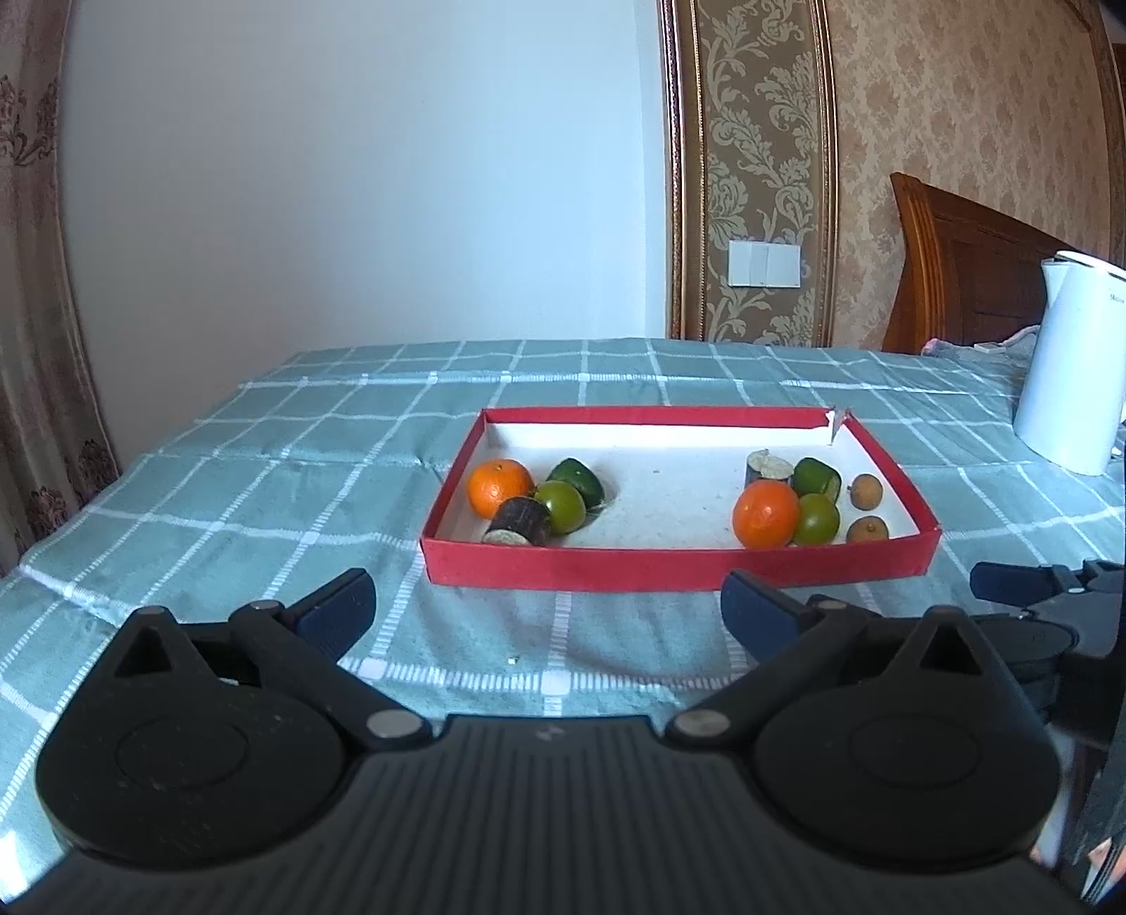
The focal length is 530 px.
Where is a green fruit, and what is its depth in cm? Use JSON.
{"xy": [561, 505], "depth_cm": 31.8}
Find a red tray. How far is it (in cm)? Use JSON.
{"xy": [676, 567], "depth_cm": 26.6}
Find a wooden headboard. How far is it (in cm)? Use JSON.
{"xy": [958, 268], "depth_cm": 95.9}
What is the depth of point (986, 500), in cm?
33.1
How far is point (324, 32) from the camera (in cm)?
68.8
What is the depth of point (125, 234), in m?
0.74
